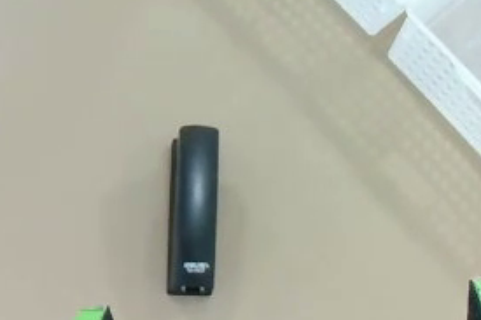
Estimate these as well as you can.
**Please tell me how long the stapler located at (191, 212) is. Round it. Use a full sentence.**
The overall length of the stapler located at (191, 212) works out to 5 inches.

